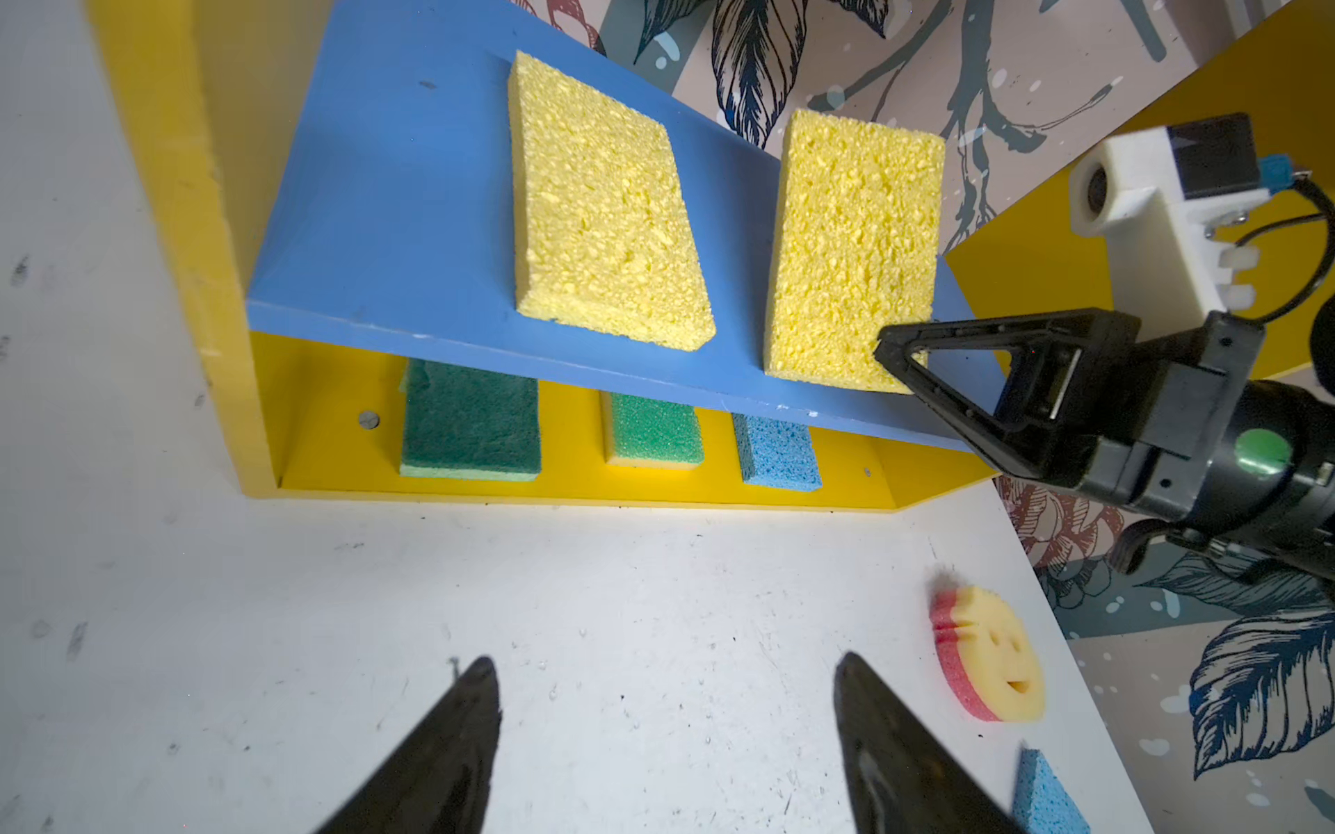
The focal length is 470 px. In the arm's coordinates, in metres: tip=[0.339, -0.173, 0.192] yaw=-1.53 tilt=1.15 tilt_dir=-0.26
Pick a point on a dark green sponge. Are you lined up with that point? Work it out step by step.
Dark green sponge: at (471, 418)
Spot straight below the gripper: (457, 714)
Error right in the picture: about -0.030 m (measured parallel to the ground, though from here the point appears right of the landing spot)
Error up in the picture: about 0.126 m
Picture right, in the arm's axes = (cos(yaw), sin(yaw)) = (cos(-1.53), sin(-1.53)) = (0.041, -0.999)
Picture up, in the arm's axes = (-sin(yaw), cos(yaw)) = (0.999, 0.041)
Move = error right * picture right + error up * picture up = -0.030 * (0.041, -0.999) + 0.126 * (0.999, 0.041) = (0.125, 0.035) m
Goal = tip + move = (0.339, -0.173) + (0.125, 0.035) = (0.464, -0.138) m
Length of the move = sqrt(0.125^2 + 0.035^2) = 0.130 m
Lined up (within 0.02 m)? 0.130 >= 0.02, so no
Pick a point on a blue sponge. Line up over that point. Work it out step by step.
Blue sponge: at (777, 450)
Spot straight below the gripper: (457, 714)
Error right in the picture: about 0.203 m
Error up in the picture: about 0.177 m
Picture right, in the arm's axes = (cos(yaw), sin(yaw)) = (cos(-1.53), sin(-1.53)) = (0.041, -0.999)
Picture up, in the arm's axes = (-sin(yaw), cos(yaw)) = (0.999, 0.041)
Move = error right * picture right + error up * picture up = 0.203 * (0.041, -0.999) + 0.177 * (0.999, 0.041) = (0.185, -0.196) m
Goal = tip + move = (0.339, -0.173) + (0.185, -0.196) = (0.524, -0.369) m
Length of the move = sqrt(0.185^2 + (-0.196)^2) = 0.270 m
Lined up already (within 0.02 m)? 0.270 >= 0.02, so no
